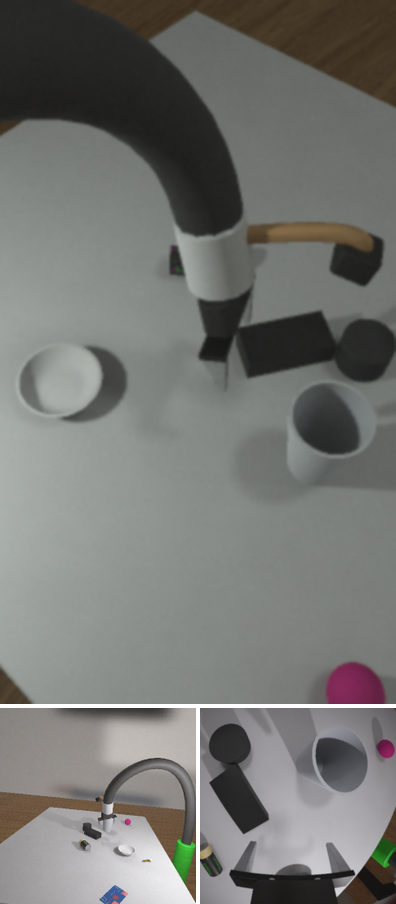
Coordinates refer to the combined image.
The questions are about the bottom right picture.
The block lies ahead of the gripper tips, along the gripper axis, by 48 millimetres.
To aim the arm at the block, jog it 70 millimetres left and 31 millimetres up.
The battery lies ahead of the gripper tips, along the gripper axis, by 11 millimetres.
